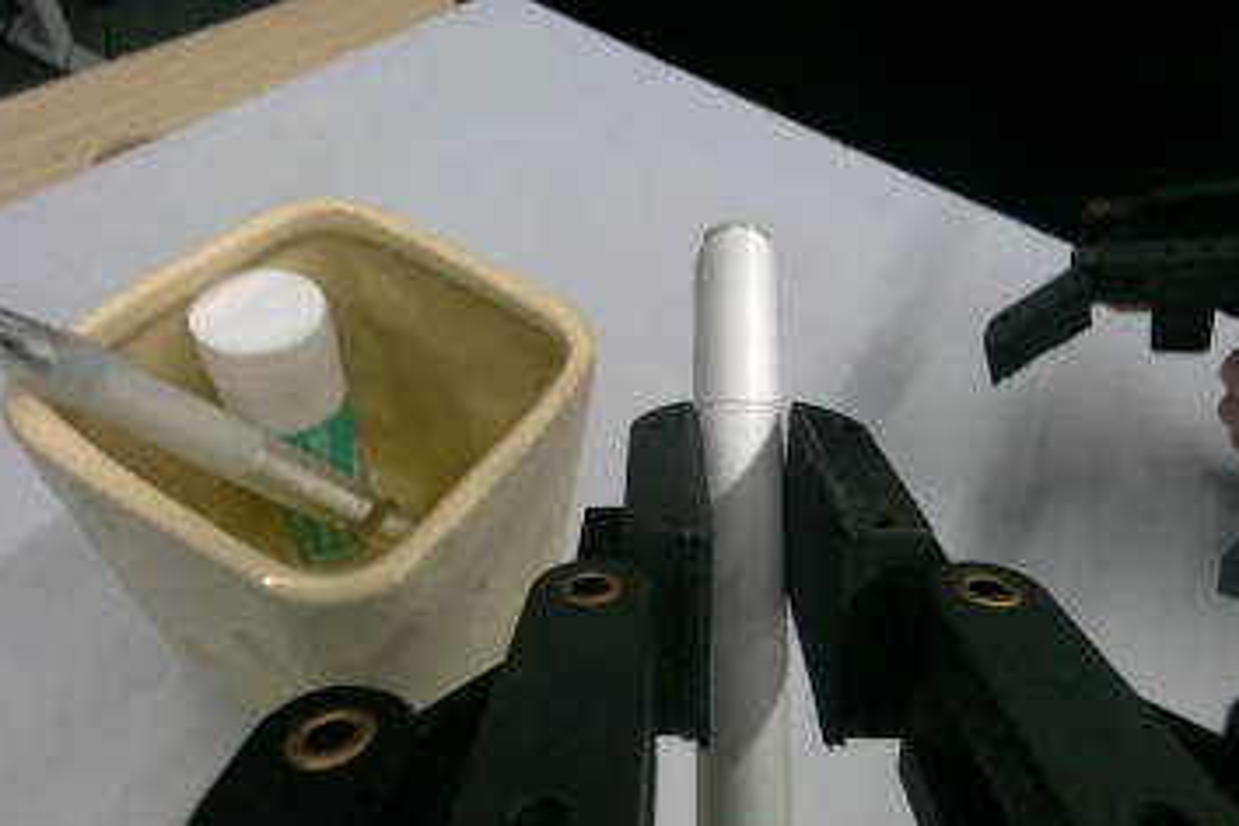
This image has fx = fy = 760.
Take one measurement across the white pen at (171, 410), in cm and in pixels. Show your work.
True span: about 1.1 cm
Opposite edges: (156, 443), (182, 390)
Span in the image = sqrt((182 - 156)^2 + (443 - 390)^2) = 59 px
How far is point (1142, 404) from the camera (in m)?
0.351
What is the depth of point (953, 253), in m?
0.395
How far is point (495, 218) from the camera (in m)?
0.344
